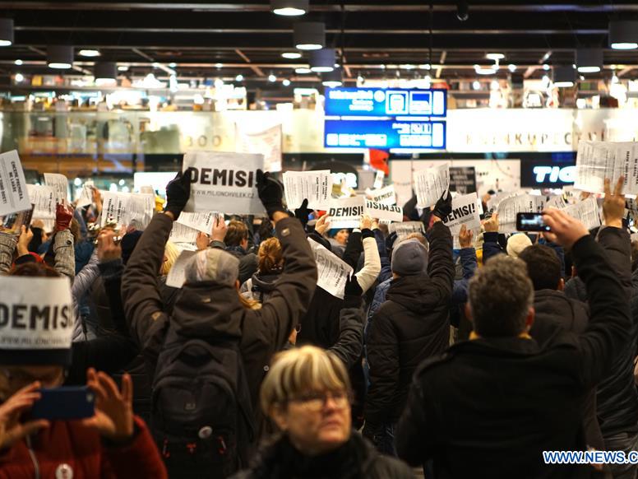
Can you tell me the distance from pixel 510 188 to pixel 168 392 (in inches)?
678

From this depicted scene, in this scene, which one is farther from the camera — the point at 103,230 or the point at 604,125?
the point at 604,125

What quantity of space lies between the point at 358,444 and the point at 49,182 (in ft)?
22.7

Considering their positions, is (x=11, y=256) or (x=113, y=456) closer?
(x=113, y=456)

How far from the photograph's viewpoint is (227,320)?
12.0ft

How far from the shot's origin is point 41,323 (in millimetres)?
2627

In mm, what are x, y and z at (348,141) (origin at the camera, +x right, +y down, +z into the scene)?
(436, -1455, 15040)

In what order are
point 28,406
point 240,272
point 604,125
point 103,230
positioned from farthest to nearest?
1. point 604,125
2. point 240,272
3. point 103,230
4. point 28,406

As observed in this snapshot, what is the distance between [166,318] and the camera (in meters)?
3.84

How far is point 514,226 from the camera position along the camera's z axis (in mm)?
7967

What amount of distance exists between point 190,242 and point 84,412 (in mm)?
4467

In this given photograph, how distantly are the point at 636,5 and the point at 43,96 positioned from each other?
39.6 ft

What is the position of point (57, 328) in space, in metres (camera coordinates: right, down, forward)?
(-0.69, 0.24, 2.66)

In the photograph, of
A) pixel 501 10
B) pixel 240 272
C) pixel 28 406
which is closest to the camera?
pixel 28 406

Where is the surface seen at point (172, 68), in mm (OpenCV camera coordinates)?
(-3413, -3968, 23355)

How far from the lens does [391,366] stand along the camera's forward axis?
5503 mm

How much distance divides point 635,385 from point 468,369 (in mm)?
3111

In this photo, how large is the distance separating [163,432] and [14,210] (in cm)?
192

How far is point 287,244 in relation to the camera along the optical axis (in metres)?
4.10

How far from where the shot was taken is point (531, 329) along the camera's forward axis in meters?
3.59

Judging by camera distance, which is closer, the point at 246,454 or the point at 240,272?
the point at 246,454

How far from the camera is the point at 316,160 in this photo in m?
21.1

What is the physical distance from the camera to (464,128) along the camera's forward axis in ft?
68.6
